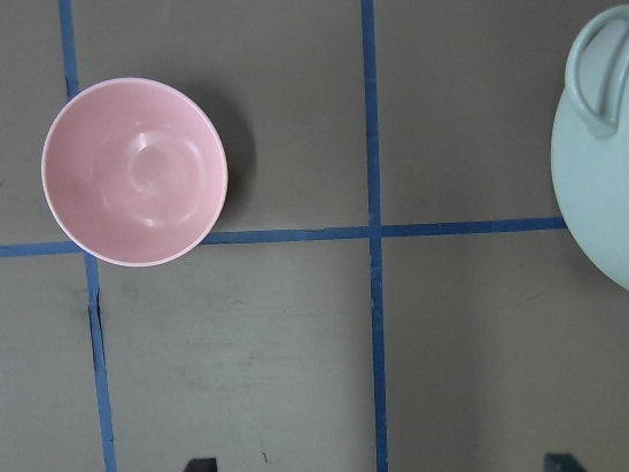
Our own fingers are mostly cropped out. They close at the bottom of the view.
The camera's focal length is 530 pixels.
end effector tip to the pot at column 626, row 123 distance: 25.5 cm.
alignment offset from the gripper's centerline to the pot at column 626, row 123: Right by 15.4 cm, up by 13.0 cm.
